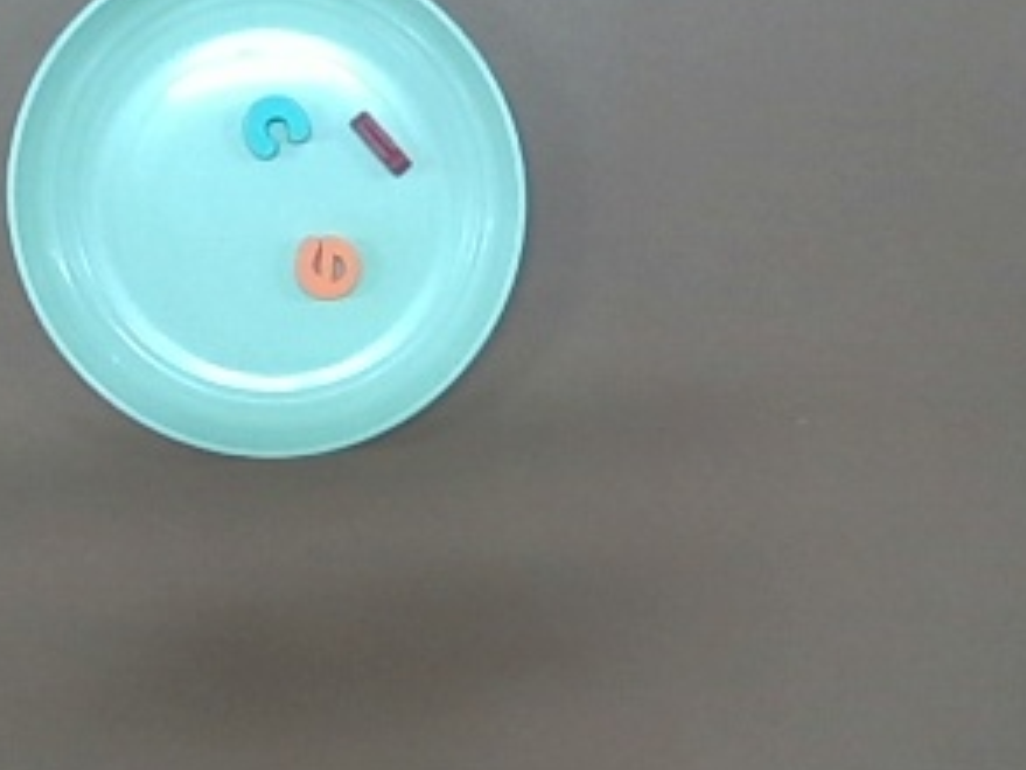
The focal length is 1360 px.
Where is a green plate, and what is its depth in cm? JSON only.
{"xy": [162, 239], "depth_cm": 53.5}
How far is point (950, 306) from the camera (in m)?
0.564
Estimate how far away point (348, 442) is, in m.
0.540
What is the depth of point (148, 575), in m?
0.572
